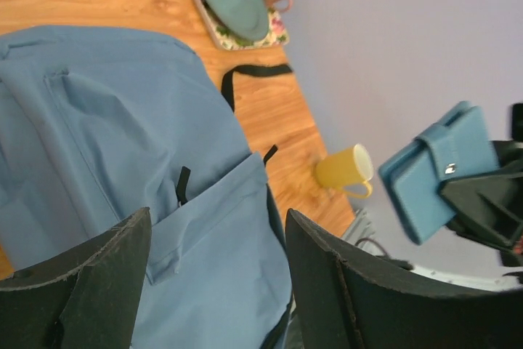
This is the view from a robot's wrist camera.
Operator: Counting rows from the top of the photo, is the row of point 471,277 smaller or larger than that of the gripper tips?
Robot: larger
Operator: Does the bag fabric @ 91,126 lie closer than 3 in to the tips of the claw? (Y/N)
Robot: N
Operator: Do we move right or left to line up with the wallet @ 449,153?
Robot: right
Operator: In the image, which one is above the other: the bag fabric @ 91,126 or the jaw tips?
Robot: the bag fabric @ 91,126
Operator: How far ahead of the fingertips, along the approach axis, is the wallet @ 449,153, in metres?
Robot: 0.093 m
